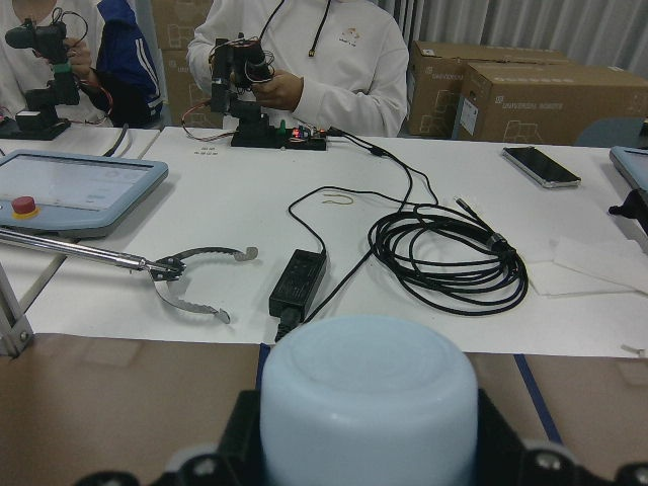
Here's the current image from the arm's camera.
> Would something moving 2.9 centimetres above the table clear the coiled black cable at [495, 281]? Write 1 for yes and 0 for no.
1
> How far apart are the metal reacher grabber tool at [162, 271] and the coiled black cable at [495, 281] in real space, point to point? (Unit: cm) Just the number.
44.1
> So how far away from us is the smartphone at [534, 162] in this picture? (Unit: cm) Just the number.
93.6
